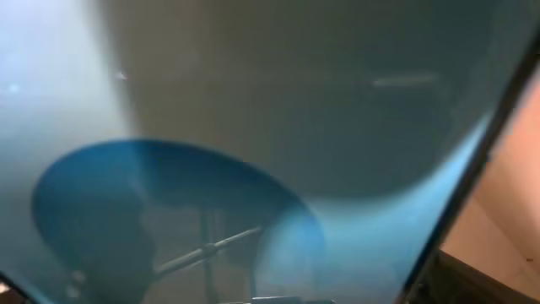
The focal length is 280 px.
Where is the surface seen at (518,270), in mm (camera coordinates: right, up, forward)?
(672, -320, 735)

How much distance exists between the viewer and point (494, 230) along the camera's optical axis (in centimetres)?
75.5

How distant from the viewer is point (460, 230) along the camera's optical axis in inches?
30.63

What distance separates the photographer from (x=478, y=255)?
0.761 m

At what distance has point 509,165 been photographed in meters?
0.570

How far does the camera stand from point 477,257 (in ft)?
2.497

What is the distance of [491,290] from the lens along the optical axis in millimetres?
61

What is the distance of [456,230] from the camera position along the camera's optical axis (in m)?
0.782

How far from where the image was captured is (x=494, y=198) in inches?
27.18

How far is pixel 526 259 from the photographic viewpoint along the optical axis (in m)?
0.733
